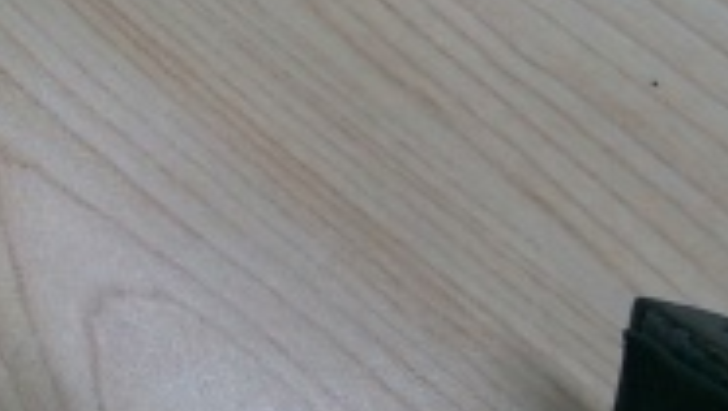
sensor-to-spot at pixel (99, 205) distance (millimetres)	117
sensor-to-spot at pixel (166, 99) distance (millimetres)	129
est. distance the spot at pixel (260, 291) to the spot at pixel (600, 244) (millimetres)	48
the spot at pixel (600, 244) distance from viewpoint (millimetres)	126
